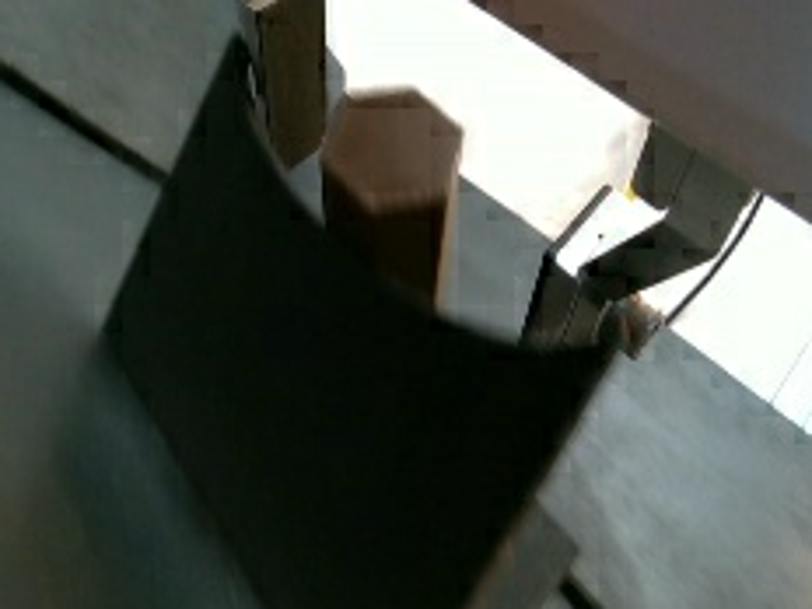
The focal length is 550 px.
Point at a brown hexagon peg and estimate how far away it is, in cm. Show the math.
Pixel: (390, 159)
Endpoints: (323, 188), (456, 198)
Size in the image = √((456 − 323)² + (198 − 188)²) = 133 px
True size ≈ 2.9 cm
Distance from the camera = focal length × true size / size in the image = 550 × 2.9 / 133 = 12.0 cm
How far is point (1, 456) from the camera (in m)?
0.098
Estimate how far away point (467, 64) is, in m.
0.637
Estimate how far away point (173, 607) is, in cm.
9.9
